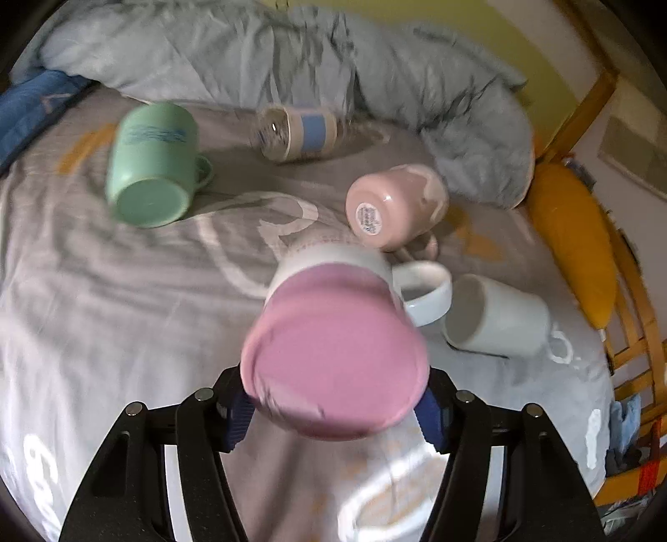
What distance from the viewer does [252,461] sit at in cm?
12.8

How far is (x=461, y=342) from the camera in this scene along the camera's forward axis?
215 mm

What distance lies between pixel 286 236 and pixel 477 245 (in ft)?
0.974

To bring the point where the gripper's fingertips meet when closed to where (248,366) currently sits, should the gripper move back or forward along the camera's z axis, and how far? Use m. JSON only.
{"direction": "back", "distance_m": 0.053}

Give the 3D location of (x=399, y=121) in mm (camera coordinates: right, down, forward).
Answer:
(155, -358, 495)

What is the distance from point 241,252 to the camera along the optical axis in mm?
213

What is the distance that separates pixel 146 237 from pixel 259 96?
295 mm

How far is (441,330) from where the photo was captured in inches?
9.56

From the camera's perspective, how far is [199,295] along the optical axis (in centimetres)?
17.7

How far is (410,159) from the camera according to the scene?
431mm

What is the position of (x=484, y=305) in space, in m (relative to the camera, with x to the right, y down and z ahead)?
(0.134, 0.024, 0.196)

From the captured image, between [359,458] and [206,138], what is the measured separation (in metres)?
0.389

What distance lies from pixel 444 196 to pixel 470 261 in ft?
0.389

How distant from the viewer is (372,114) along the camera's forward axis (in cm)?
46.5

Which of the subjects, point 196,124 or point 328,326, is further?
point 196,124

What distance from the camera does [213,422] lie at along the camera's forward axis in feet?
0.214

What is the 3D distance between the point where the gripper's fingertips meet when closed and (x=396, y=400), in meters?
0.058

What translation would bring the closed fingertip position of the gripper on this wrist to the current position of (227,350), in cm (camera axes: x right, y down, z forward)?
(-7.3, 1.6, 3.4)

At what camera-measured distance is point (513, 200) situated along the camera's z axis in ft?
1.794

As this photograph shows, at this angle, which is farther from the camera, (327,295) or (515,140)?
(515,140)

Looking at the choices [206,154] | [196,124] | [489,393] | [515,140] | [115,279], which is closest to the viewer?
[115,279]

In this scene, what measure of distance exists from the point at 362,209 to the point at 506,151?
621 mm

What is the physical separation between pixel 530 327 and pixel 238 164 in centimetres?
37.3

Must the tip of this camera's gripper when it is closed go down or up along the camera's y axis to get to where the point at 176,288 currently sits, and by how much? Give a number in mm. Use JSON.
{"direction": "up", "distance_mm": 27}

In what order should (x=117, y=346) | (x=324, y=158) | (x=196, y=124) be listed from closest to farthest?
1. (x=117, y=346)
2. (x=196, y=124)
3. (x=324, y=158)

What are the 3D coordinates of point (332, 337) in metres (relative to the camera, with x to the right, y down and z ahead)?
(0.000, 0.018, 0.076)

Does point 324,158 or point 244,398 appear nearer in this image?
point 244,398
